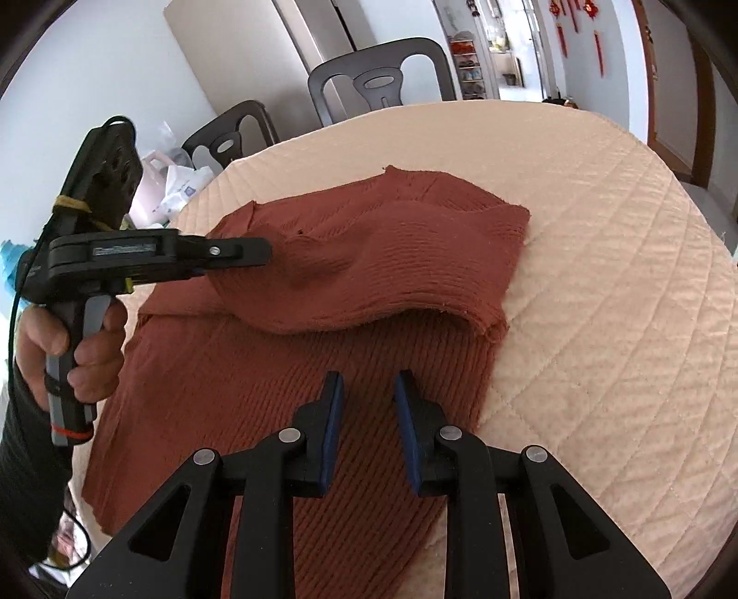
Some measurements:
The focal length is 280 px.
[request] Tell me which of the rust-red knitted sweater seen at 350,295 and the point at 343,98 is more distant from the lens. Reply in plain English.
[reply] That would be the point at 343,98.
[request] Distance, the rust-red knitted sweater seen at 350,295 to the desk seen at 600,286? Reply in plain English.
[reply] It comes to 13.6 cm.
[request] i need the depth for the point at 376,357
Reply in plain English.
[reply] Estimated at 13.0 cm.
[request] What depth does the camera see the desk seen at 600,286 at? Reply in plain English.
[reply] Depth: 11.5 cm.
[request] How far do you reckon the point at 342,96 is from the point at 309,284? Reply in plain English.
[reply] I'd say 104.9 cm.
